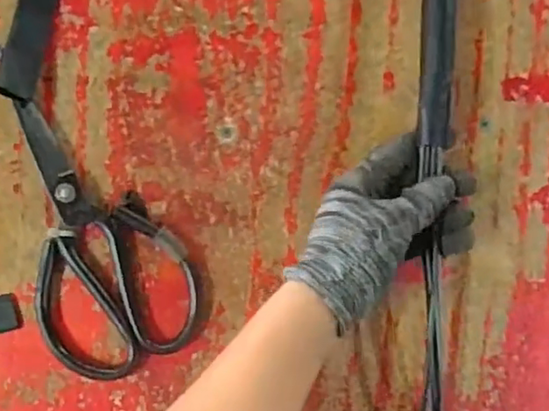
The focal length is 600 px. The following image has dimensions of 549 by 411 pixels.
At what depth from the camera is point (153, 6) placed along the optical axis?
425 millimetres

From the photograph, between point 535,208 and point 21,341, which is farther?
point 535,208

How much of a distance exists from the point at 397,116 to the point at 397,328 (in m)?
0.15

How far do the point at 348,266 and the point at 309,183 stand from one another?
9.8 cm

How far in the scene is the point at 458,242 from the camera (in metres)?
0.39

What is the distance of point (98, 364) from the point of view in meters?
0.40

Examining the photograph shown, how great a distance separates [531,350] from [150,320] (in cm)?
27.5

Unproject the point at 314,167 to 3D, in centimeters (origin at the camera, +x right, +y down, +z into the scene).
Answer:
(2.7, -2.5, 42.6)

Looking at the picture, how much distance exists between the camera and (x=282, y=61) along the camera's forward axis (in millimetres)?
429

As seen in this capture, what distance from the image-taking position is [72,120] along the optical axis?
16.30 inches

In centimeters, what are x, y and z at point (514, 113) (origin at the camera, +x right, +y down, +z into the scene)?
(16.5, -6.1, 43.9)

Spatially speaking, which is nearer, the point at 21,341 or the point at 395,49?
the point at 21,341

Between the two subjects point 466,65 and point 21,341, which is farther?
point 466,65

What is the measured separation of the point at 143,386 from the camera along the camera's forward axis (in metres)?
0.40

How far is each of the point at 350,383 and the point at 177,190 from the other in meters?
0.18

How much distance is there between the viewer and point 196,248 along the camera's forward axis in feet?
1.36

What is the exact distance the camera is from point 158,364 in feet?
1.32

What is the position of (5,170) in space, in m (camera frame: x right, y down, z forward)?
(-0.187, -0.024, 0.409)

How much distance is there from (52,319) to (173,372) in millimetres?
93

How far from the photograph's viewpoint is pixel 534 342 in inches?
17.15
